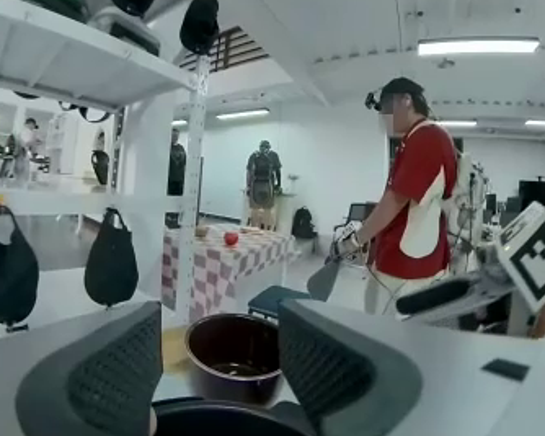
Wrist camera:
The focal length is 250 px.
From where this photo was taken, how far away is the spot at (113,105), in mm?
952 mm

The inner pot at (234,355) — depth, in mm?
566 mm

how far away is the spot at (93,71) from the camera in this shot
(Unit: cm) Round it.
56 cm

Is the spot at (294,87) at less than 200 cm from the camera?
No

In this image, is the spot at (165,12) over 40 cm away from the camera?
Yes

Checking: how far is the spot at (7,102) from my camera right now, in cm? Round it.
279 cm

